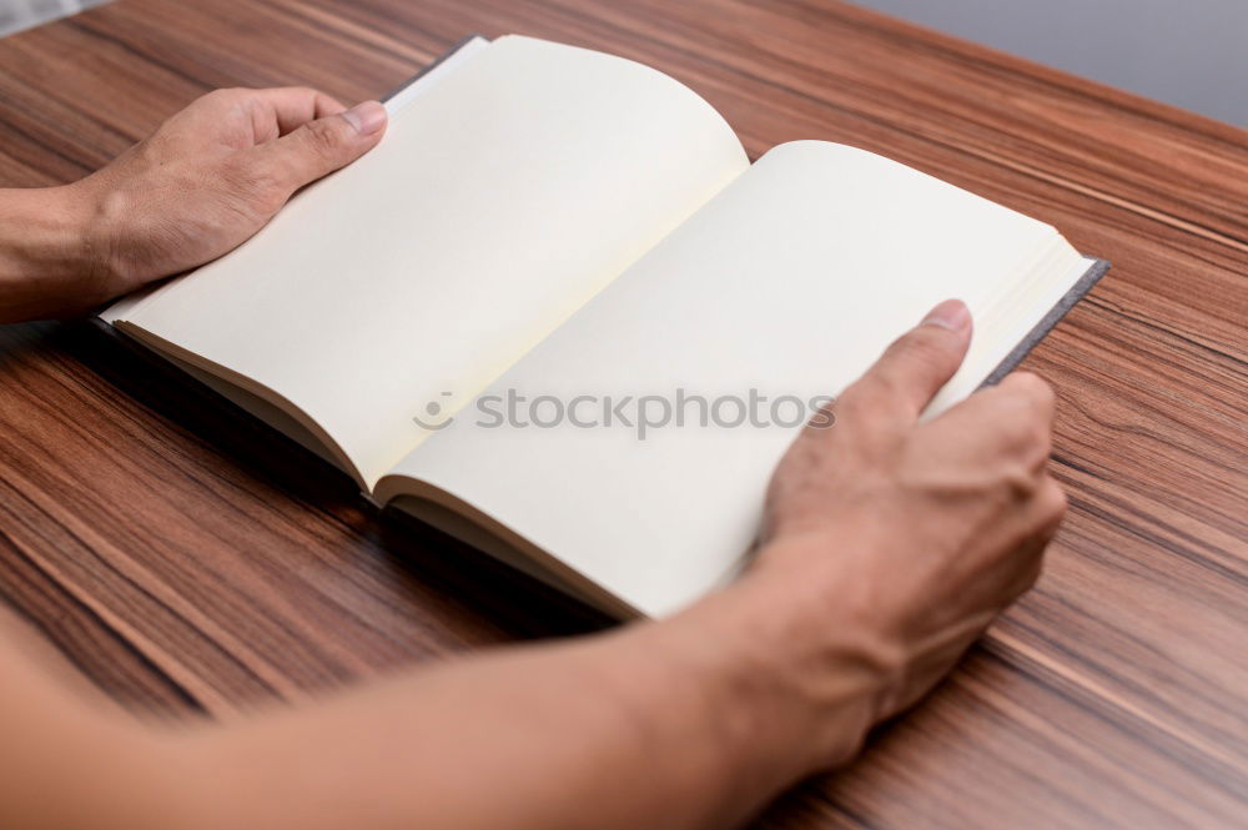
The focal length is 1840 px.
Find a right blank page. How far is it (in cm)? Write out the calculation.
Pixel: (736, 341)
Edge pixels: (497, 521), (986, 201)
Span in the image = √((986 - 497)² + (521 - 201)²) = 584 px
Real span ≈ 18.8 cm
Depth = focal length × real span / span in the image = 1840 × 18.8 / 584 = 59.2 cm
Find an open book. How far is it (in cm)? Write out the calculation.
Pixel: (588, 313)
Edge pixels: (109, 321), (1097, 276)
Span in the image = √((1097 - 109)² + (321 - 276)²) = 989 px
Real span ≈ 32.9 cm
Depth = focal length × real span / span in the image = 1840 × 32.9 / 989 = 61.2 cm
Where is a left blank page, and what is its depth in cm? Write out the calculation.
Pixel: (453, 241)
Edge pixels: (224, 371), (703, 101)
Span in the image = √((703 - 224)² + (371 - 101)²) = 550 px
Real span ≈ 19.2 cm
Depth = focal length × real span / span in the image = 1840 × 19.2 / 550 = 64.2 cm
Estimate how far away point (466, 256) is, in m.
0.629
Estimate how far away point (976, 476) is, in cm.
53.2
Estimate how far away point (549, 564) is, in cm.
54.5
